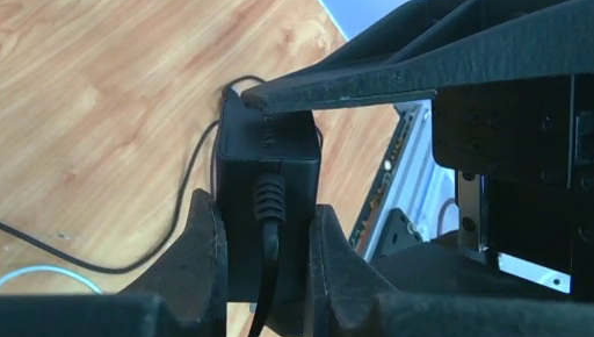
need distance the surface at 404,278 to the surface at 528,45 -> 84 mm
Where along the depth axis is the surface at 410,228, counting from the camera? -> 651 mm
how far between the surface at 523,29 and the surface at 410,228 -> 555 mm
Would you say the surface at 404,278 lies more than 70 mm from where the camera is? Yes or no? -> Yes
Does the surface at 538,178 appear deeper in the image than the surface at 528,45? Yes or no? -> Yes
